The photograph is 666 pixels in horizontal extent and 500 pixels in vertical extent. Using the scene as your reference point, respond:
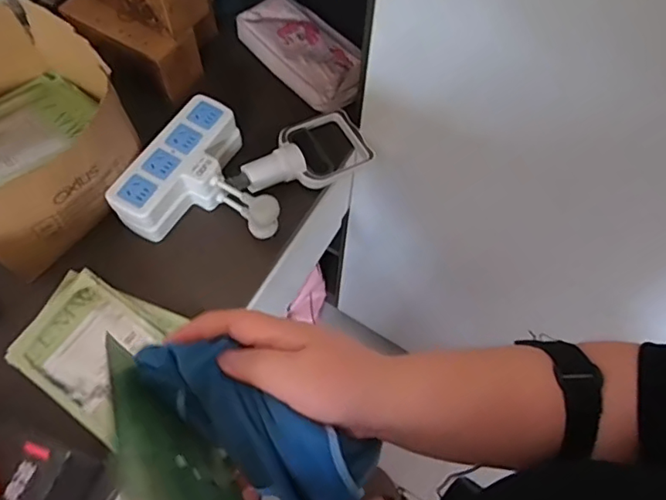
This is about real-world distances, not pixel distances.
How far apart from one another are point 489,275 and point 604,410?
1.793 ft

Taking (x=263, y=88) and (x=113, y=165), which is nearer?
(x=113, y=165)

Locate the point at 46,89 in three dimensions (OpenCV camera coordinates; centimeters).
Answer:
(-33.3, -18.8, 63.3)

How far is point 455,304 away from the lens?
0.935 metres

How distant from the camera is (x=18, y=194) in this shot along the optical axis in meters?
0.516

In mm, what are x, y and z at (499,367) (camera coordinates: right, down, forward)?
(105, 74, 335)

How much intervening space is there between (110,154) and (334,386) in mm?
401

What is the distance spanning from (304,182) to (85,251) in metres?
0.275

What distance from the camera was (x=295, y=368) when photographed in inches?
12.34

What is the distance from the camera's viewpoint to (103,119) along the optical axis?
0.551 metres

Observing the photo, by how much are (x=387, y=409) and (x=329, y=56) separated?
56.9 cm

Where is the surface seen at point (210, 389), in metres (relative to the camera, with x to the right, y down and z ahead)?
(-0.072, 0.082, 0.320)

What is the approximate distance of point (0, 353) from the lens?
58.5cm

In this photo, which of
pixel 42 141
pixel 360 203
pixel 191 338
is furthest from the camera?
pixel 360 203

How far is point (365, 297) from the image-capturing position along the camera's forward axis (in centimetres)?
119.0

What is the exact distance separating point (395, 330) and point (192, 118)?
0.725 metres

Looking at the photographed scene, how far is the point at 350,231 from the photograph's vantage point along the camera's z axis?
97.4 cm

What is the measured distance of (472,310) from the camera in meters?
0.909

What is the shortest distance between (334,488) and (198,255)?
1.427 ft

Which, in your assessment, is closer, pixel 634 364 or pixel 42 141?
pixel 634 364

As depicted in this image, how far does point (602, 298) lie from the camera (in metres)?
0.739

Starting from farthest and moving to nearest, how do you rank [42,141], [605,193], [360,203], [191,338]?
[360,203], [605,193], [42,141], [191,338]

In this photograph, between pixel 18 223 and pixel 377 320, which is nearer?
pixel 18 223
